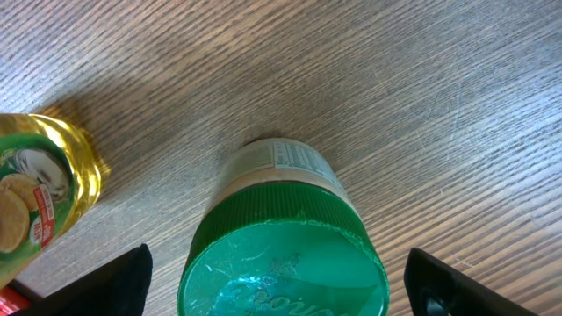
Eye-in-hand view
Q: In 3D, how far are the fingertips from the green-lidded jar located at (284, 260)?
A: 0.015 m
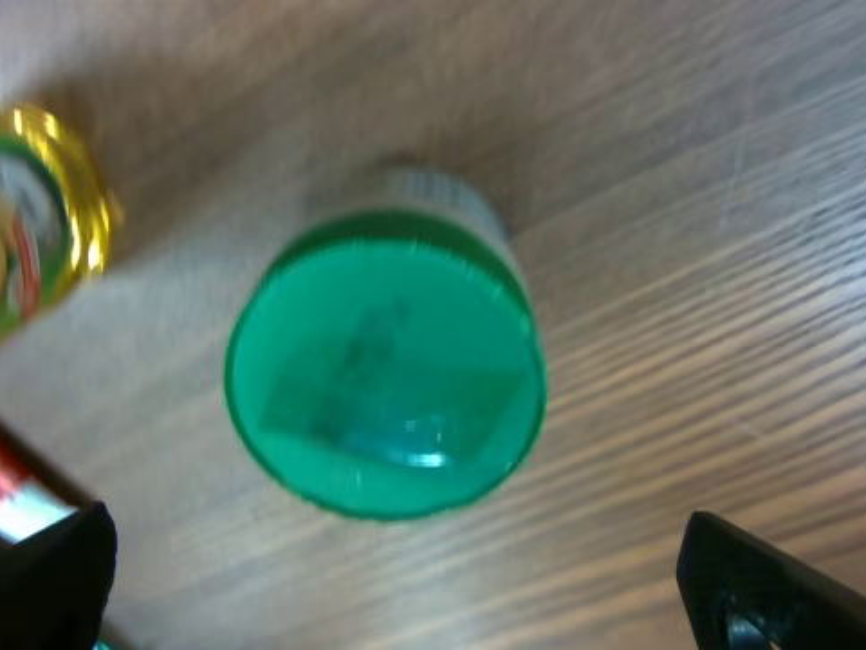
Q: In 3D, how far are the fingertips from the green-lidded jar located at (388, 372)?
A: 0.032 m
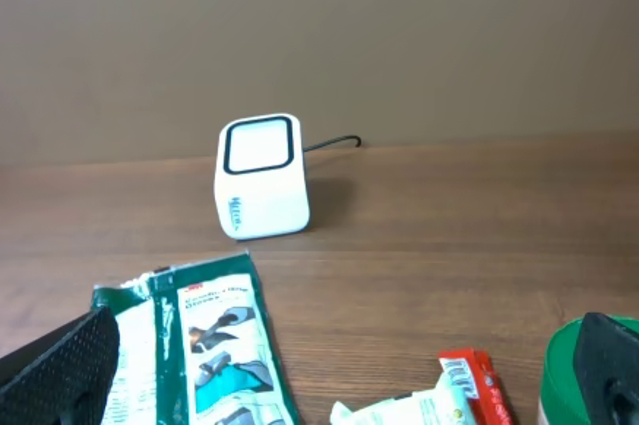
Q: In 3D, how far are the fingertips from the green packet located at (199, 368)?
A: 0.260 m
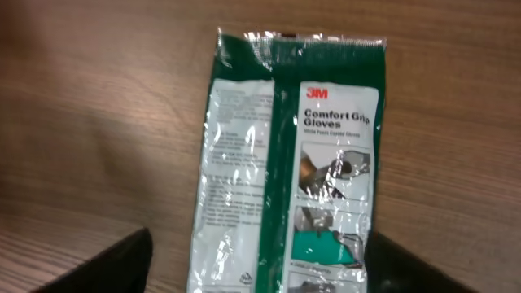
Q: In 3D, how far are the fingertips from the green packet located at (285, 207)?
A: 0.112 m
